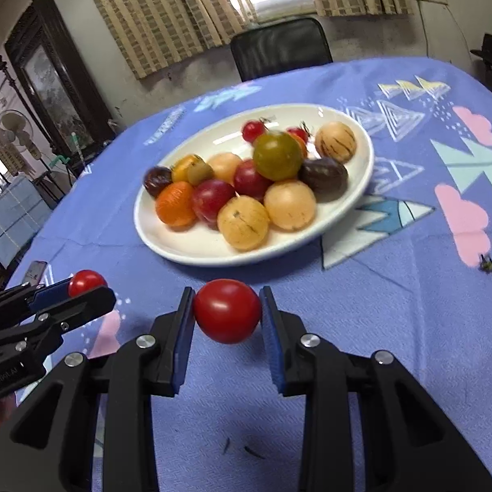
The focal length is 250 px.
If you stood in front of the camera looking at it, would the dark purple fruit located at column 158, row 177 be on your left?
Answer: no
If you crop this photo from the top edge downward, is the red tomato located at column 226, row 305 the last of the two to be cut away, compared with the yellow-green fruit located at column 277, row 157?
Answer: yes
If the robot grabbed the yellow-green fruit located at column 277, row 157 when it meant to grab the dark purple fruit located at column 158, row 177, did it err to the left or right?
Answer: right
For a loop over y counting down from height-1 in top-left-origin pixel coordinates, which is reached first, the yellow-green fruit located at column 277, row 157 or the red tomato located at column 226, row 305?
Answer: the red tomato
